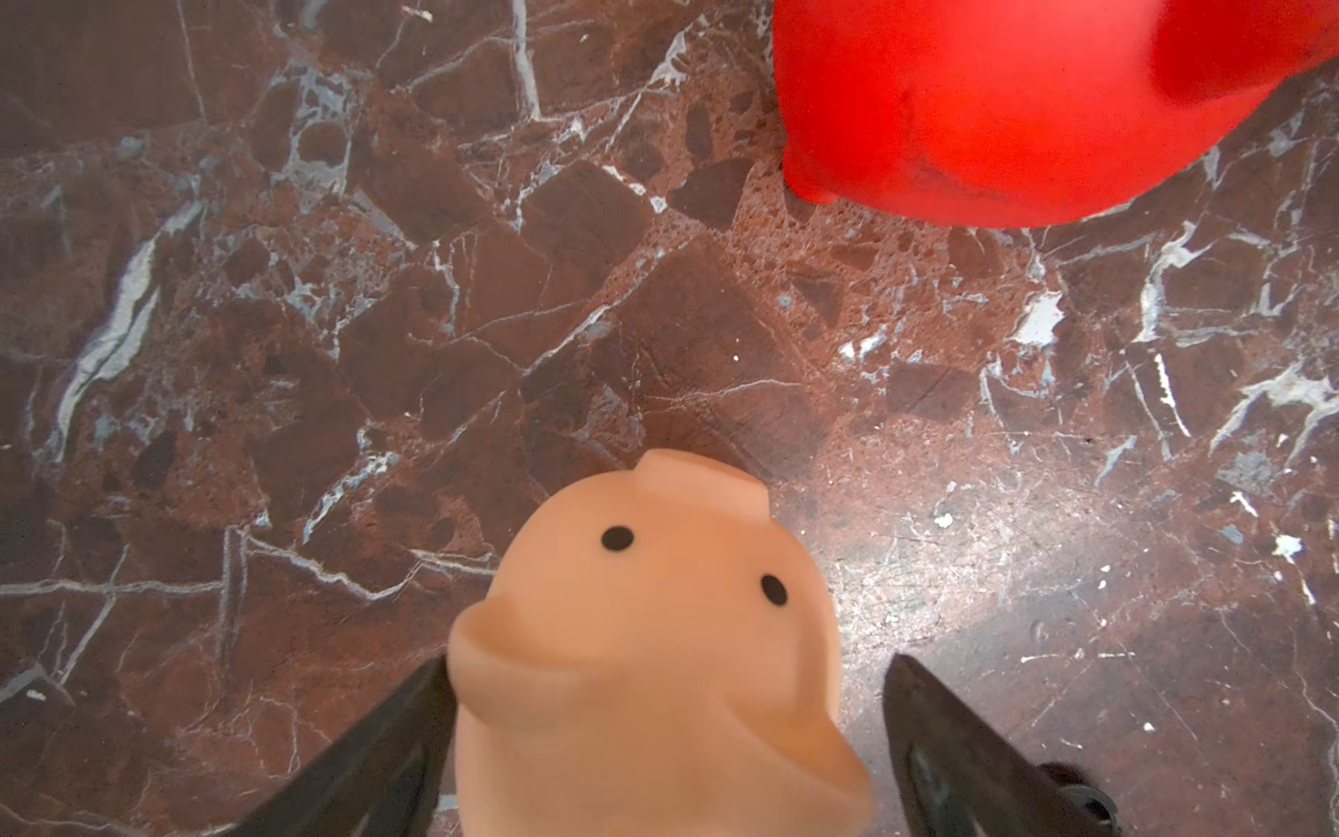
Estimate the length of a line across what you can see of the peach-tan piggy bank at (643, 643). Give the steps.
Physical size ≈ 8.1 cm
Endpoints: (449, 643), (839, 643)
Size in the image = 839 − 449 = 390 px
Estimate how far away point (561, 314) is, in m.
0.184
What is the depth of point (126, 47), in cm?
18.4
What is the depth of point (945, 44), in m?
0.092
